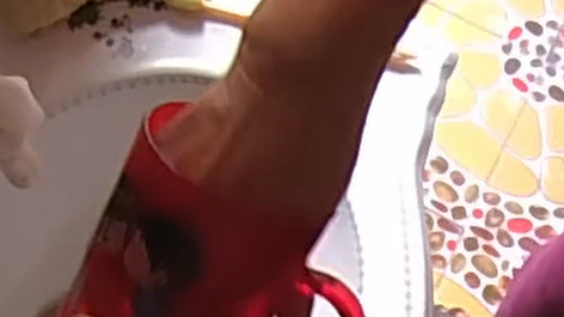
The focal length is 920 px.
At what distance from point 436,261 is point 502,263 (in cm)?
9.2

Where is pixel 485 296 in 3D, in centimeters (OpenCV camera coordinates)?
(27.6, 18.6, 127.9)

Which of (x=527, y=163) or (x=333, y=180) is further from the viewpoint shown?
(x=527, y=163)

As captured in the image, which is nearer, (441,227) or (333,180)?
(333,180)

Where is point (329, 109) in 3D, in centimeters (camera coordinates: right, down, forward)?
(1.6, -1.7, 31.4)

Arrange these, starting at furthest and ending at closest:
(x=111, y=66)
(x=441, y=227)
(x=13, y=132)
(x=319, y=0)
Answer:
(x=441, y=227), (x=111, y=66), (x=13, y=132), (x=319, y=0)

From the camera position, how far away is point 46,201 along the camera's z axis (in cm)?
64.2

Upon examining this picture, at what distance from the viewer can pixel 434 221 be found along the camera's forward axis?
130.0 centimetres

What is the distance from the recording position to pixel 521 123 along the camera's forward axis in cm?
134.5

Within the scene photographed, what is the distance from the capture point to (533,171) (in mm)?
1329

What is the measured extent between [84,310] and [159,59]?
0.32m

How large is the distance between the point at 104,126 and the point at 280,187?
0.34m

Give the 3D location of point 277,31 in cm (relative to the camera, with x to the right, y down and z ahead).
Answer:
(-0.2, -4.4, 31.5)

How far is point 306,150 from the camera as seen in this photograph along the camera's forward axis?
318mm

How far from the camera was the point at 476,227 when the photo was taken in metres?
1.31

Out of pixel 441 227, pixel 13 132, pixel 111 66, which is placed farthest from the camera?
pixel 441 227

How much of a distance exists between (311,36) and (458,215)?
103.8 cm

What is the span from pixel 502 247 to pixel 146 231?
41.07 inches

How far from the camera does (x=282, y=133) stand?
1.031 ft

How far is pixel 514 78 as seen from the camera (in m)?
1.37

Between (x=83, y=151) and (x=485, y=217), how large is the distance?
800 mm

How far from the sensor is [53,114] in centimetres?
62.4

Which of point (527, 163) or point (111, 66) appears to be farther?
point (527, 163)
